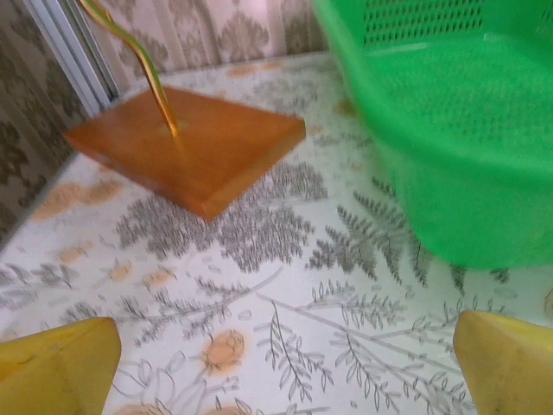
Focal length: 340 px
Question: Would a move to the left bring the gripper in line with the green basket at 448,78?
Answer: no

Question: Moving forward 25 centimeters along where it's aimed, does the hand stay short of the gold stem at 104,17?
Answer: no

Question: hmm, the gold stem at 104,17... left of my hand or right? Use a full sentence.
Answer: The lateral correction needed for the gold stem at 104,17 is to the left.

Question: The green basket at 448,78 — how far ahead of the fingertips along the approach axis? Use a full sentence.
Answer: Looking down the gripper's axis, the fingertips are behind the green basket at 448,78 by 280 millimeters.

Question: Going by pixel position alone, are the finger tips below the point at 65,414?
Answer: No.

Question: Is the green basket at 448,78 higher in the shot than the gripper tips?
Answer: Yes.

